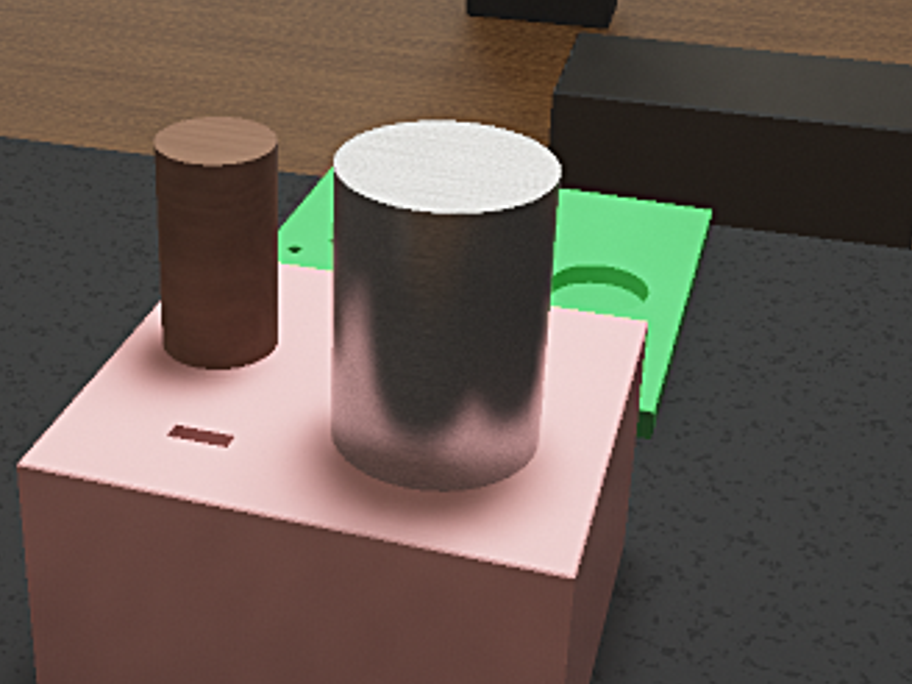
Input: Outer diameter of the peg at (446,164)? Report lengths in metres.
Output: 0.048
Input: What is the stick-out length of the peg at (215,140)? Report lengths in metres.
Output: 0.055
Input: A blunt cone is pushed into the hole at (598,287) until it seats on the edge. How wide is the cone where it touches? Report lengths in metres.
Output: 0.035
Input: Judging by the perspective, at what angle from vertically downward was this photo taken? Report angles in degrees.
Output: 60
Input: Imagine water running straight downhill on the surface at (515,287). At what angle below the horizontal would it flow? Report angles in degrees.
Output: 90
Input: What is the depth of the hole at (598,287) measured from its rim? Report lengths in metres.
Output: 0.007
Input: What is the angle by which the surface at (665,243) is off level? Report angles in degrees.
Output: 0
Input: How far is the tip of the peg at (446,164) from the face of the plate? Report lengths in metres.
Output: 0.067
